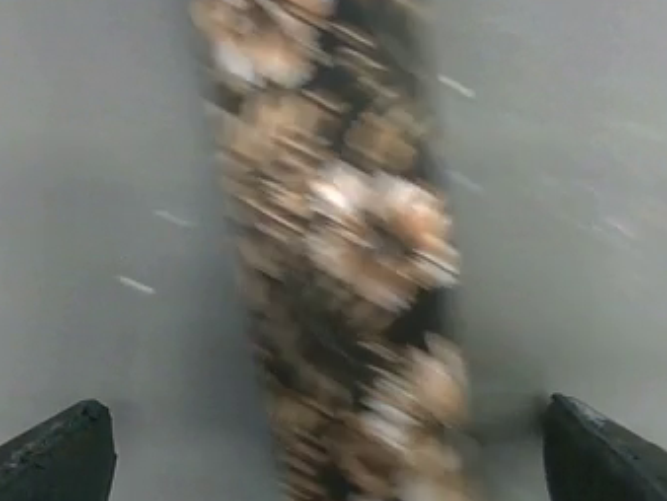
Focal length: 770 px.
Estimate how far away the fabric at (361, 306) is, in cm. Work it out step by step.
Actual size ≈ 3.3 cm
Endpoints: (251, 320), (445, 296)
Apparent size = √((445 - 251)² + (320 - 296)²) = 195 px
Distance from the camera = focal length × actual size / apparent size = 770 × 3.3 / 195 = 13.0 cm
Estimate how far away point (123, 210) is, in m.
0.15
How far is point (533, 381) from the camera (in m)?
0.15
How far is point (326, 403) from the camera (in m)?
0.13
